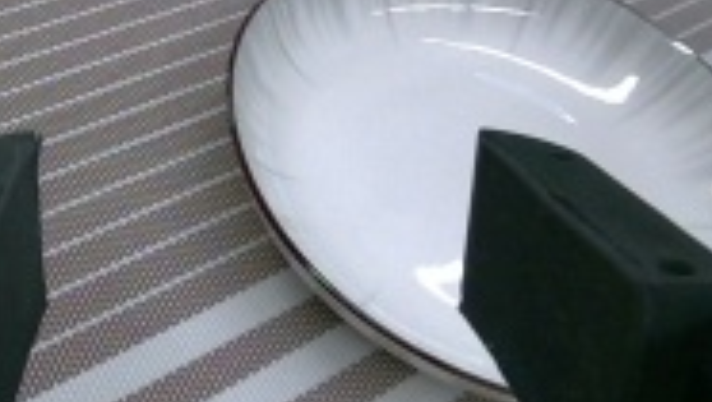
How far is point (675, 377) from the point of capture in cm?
7.9

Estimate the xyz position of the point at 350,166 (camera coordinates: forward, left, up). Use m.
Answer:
(0.282, 0.003, 0.012)

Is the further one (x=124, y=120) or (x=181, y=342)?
(x=124, y=120)

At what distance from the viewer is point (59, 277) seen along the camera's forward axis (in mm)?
230

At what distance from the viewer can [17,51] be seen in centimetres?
27.6

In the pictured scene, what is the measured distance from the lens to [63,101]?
268mm

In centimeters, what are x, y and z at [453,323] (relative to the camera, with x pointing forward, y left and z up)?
(25.9, -2.7, -3.6)

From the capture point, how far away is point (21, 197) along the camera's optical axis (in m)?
0.088

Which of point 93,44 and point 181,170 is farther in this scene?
point 93,44

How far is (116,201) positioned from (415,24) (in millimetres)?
137

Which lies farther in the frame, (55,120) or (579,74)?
(579,74)

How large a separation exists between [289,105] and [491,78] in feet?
0.284

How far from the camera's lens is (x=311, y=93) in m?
0.289

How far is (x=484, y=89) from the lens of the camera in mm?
321

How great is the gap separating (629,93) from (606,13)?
3.1cm

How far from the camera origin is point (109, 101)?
27.4 cm

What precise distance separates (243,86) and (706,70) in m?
0.167
